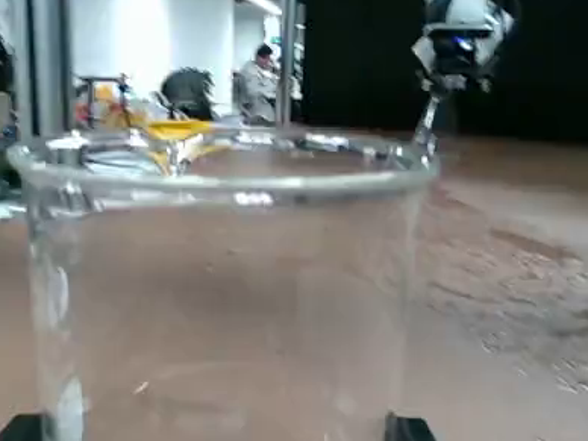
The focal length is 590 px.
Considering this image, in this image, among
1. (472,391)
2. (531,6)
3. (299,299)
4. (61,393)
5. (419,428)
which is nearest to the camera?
(419,428)

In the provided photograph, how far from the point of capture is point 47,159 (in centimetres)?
16.0

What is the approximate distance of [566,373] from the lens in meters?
0.294

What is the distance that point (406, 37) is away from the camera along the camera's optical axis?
5.223ft

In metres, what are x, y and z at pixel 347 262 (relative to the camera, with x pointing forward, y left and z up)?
(0.210, -0.019, -0.015)

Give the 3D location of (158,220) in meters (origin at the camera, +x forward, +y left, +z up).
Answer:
(0.157, 0.037, 0.000)

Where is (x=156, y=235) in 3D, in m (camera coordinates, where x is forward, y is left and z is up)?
(0.160, 0.038, -0.004)

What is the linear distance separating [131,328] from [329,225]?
0.069 m

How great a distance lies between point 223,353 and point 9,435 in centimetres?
7.1

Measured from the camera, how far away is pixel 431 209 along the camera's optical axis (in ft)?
2.155

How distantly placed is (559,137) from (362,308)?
1538mm

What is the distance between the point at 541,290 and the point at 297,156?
10.25 inches

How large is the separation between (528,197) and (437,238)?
0.912 ft

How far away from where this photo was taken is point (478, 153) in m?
1.201

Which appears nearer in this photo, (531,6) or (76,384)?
(76,384)

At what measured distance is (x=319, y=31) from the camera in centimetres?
163.8

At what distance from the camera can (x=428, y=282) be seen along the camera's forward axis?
1.365 ft

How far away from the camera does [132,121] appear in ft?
4.231

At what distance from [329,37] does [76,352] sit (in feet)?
5.162

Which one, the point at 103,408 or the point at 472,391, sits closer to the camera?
the point at 103,408

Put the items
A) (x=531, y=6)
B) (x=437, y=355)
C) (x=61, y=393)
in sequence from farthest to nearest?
(x=531, y=6)
(x=437, y=355)
(x=61, y=393)

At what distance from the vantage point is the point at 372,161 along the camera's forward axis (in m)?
0.299
